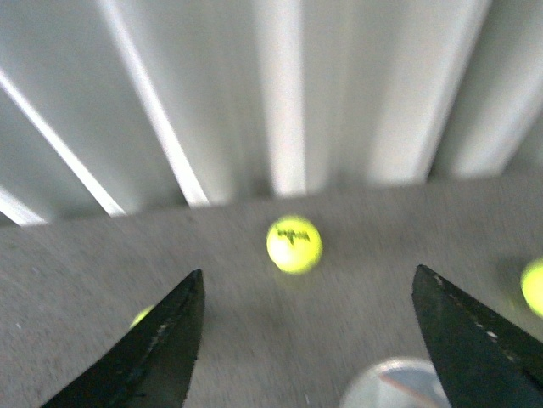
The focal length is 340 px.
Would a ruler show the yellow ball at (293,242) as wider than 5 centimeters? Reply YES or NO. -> YES
